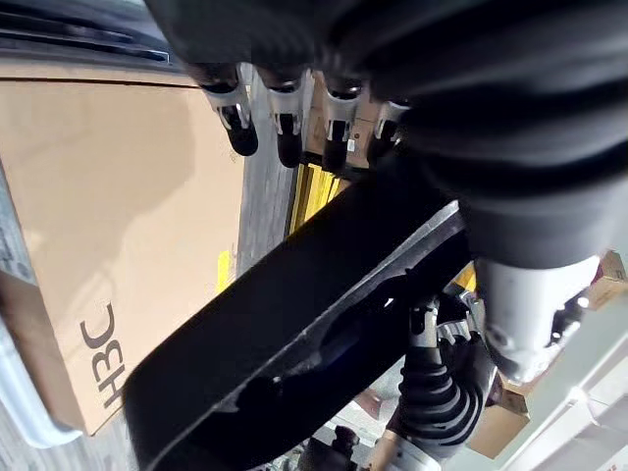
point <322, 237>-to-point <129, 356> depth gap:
9.9 inches
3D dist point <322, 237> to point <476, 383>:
6.9 inches
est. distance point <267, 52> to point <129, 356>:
16.5 inches
